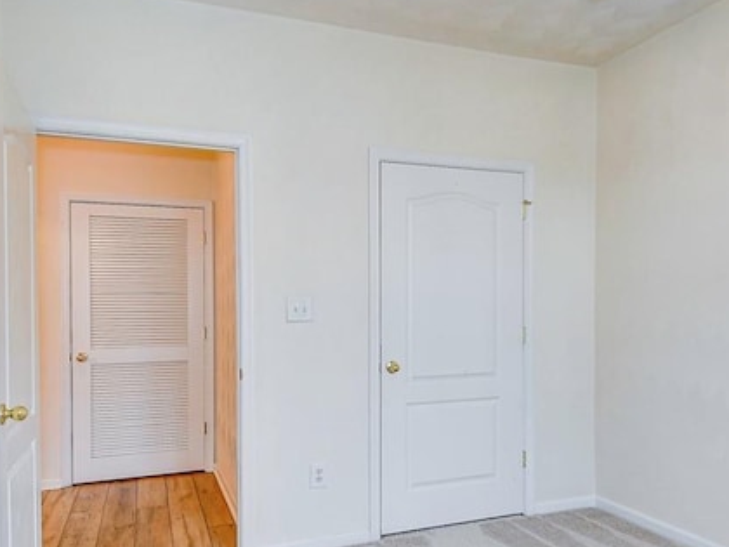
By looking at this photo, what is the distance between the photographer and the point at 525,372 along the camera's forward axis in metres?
3.56

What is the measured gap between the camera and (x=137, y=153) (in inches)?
185

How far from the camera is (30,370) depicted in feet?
8.11

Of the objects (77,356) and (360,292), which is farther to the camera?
(77,356)

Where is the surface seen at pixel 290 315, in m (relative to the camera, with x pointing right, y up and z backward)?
(-0.35, -0.21, -3.13)

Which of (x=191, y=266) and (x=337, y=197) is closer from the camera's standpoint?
(x=337, y=197)

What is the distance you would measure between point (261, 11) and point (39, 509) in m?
2.40

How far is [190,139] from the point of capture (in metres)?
3.03

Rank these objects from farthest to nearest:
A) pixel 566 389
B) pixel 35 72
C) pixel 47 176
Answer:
pixel 47 176
pixel 566 389
pixel 35 72

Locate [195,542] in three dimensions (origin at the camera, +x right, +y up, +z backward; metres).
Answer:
(-0.87, -1.40, -3.31)

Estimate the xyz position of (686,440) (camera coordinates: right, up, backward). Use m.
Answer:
(1.61, -0.83, -3.01)

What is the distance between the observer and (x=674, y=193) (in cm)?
313

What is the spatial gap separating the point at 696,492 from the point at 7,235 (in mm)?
3108

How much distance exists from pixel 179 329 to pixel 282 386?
1.93 metres

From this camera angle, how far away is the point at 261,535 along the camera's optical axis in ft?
9.97

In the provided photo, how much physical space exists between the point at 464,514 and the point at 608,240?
1766 mm

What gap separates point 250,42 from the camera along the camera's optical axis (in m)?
3.14

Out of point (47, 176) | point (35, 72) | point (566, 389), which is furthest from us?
point (47, 176)

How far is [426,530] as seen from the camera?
330 centimetres

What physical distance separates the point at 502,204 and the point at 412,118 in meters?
0.69

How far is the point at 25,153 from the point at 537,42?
2.47m

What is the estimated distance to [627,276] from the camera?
3.45 metres
